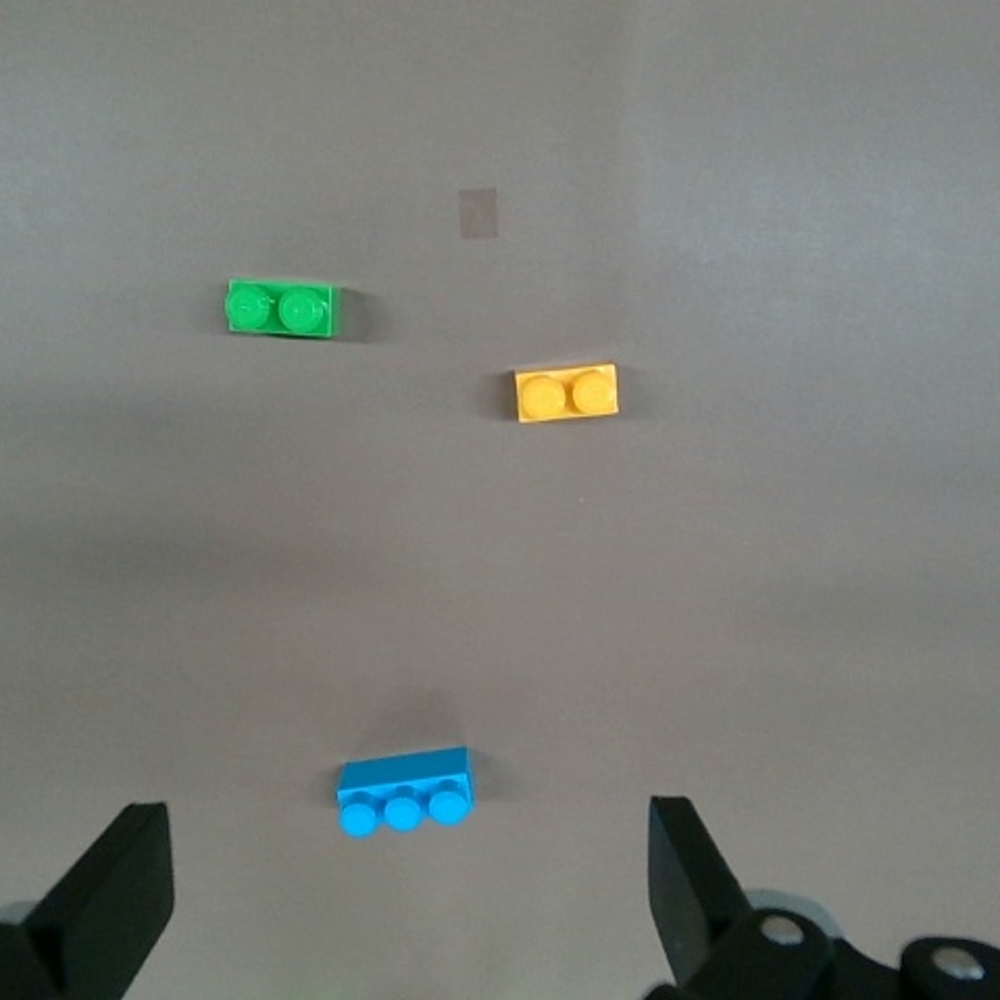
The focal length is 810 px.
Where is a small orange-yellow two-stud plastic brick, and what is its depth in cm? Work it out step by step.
Location: (563, 394)
Opposite edges: (519, 398), (614, 389)
Size in pixels = sqrt((614 - 519)**2 + (398 - 389)**2) = 95 px
Real size ~ 5.9 cm
Depth = focal length * real size / size in pixels = 810 * 5.9 / 95 = 50.3 cm
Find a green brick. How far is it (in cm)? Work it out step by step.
Location: (261, 307)
Opposite edges: (225, 304), (338, 312)
Size in pixels = sqrt((338 - 225)**2 + (312 - 304)**2) = 113 px
Real size ~ 6.6 cm
Depth = focal length * real size / size in pixels = 810 * 6.6 / 113 = 47.3 cm
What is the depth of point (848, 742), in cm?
60.3
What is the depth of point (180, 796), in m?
0.616
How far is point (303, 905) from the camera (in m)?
0.640
